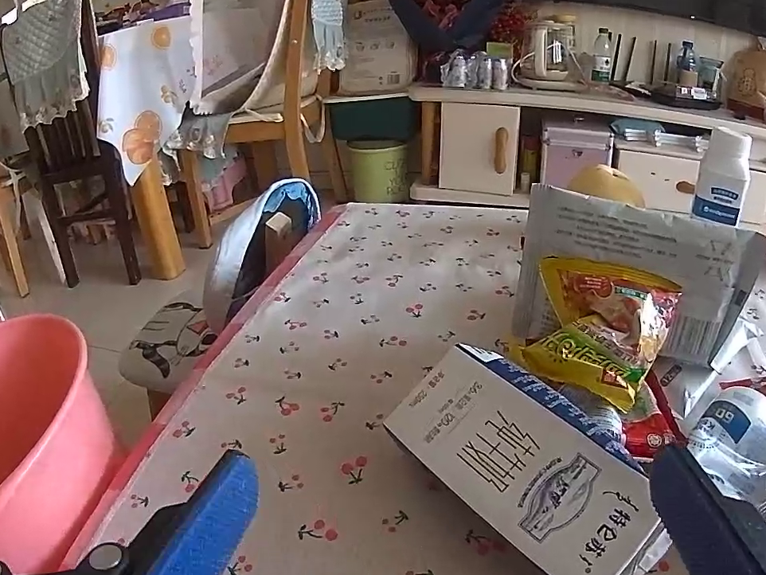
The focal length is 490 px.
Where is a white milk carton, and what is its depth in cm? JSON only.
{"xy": [525, 472], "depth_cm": 19.0}
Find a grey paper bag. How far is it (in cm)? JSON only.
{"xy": [636, 257], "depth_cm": 26.3}
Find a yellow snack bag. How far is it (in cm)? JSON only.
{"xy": [600, 333], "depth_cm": 24.2}
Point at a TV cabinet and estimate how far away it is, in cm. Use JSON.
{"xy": [620, 154], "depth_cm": 136.1}
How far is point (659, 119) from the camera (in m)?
1.313
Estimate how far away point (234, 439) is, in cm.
25.4
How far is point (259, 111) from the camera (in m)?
1.257
